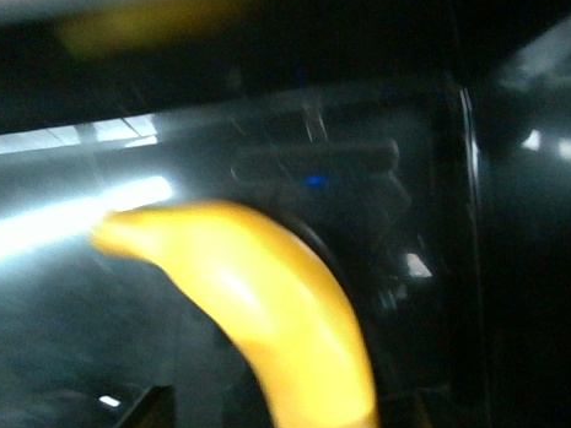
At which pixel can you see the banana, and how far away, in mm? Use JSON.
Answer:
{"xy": [296, 347], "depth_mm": 138}

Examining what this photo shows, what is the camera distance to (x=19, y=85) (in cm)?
16.2

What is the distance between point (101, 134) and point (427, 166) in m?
0.117

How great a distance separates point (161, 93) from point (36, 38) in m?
0.040

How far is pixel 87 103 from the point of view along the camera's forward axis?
0.571ft

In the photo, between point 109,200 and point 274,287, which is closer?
point 274,287

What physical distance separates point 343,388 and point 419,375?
0.053 metres

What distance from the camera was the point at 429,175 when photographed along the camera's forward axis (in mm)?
168

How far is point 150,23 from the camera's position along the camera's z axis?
150 millimetres

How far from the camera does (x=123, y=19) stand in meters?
0.146

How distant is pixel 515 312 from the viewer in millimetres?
161

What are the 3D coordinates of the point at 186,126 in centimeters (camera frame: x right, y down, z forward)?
(-3.5, -3.1, 17.4)

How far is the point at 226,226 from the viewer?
0.146m

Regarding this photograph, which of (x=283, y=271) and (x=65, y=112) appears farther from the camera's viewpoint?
(x=65, y=112)

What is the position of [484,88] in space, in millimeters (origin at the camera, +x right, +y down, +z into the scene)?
(67, -42, 158)

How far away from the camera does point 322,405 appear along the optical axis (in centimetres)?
13.8

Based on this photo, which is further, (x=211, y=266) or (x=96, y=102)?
(x=96, y=102)

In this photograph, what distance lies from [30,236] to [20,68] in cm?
6.2
